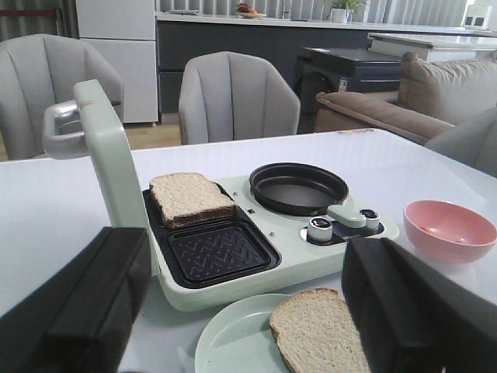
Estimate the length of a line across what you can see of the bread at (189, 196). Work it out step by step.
Actual size ≈ 9.9 cm
Edge pixels: (157, 203), (220, 190)
Apparent size = √((220 - 157)² + (203 - 190)²) = 64 px
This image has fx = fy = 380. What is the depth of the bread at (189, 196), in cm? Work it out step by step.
Depth = focal length × actual size / apparent size = 380 × 9.9 / 64 = 58.8 cm
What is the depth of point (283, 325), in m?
0.427
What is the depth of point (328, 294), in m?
0.455
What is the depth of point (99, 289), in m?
0.082
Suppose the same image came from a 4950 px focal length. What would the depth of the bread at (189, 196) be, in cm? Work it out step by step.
Depth = focal length × actual size / apparent size = 4950 × 9.9 / 64 = 765.7 cm
